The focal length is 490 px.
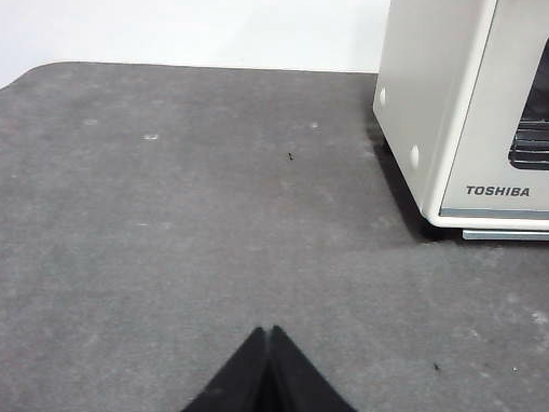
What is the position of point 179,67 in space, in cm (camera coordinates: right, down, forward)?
(-13.6, -19.9, 71.0)

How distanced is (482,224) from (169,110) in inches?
14.63

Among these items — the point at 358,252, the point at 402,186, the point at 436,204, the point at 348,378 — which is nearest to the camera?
the point at 348,378

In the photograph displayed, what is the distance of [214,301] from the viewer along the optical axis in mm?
301

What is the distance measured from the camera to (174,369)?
10.07 inches

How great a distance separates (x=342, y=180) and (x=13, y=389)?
0.30 meters

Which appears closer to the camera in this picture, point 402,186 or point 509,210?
point 509,210

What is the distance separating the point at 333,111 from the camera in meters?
0.58

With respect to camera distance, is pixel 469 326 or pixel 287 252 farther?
pixel 287 252

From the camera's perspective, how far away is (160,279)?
1.036ft

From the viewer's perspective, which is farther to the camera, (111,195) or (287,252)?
(111,195)

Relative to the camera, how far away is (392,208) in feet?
1.32

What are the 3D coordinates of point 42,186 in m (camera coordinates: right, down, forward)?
(-0.195, -0.017, 0.412)

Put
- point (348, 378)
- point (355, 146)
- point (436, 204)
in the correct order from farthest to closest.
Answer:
point (355, 146)
point (436, 204)
point (348, 378)

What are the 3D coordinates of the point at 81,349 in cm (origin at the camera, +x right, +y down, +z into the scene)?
(-10.5, 7.9, 26.5)

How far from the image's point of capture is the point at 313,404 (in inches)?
3.19

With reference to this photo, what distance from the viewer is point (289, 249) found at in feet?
1.15

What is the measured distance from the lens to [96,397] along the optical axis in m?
0.24

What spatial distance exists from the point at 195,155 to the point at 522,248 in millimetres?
291

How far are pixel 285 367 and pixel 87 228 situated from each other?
0.30 meters

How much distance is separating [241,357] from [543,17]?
0.838ft

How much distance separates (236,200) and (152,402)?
0.20 meters

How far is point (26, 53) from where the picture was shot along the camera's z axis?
2.277 ft
